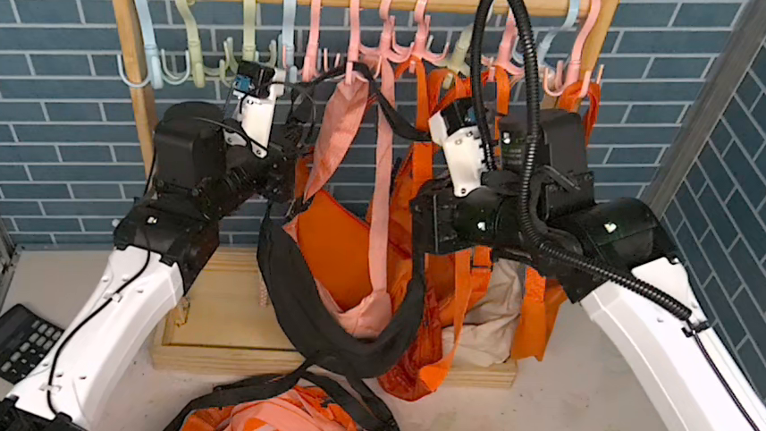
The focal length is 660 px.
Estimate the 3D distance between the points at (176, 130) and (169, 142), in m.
0.014
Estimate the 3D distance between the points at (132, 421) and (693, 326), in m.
0.776
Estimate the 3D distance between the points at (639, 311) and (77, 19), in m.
0.823
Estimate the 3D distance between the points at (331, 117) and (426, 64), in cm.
13.7
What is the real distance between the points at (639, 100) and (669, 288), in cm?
67.7
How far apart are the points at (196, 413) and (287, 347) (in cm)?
16.2
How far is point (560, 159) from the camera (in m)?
0.535
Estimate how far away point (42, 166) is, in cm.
113.1
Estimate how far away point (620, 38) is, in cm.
95.7
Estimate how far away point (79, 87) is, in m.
1.009
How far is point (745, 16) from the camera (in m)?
0.920
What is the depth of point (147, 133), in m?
0.837
